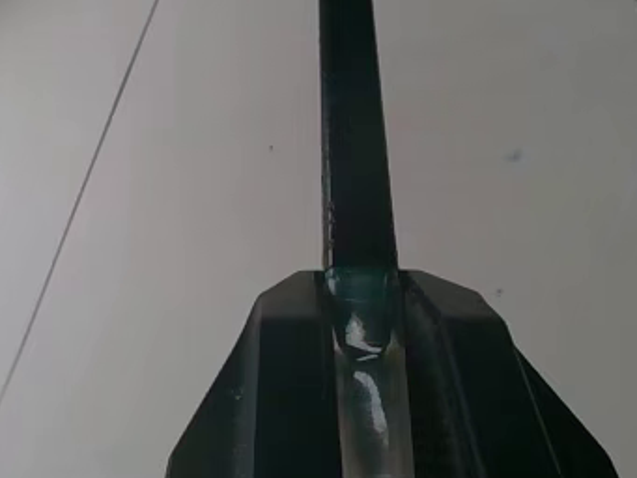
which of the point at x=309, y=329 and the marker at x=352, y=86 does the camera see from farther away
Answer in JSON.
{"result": "marker at x=352, y=86"}

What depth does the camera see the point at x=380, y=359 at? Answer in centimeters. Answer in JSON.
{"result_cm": 9.1}

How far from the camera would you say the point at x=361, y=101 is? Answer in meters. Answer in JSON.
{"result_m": 0.112}

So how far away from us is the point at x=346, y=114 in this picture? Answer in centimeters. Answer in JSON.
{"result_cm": 11.1}

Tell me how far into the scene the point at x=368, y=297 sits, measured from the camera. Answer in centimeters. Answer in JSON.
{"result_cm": 9.5}

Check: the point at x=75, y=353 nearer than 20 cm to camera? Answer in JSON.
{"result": false}

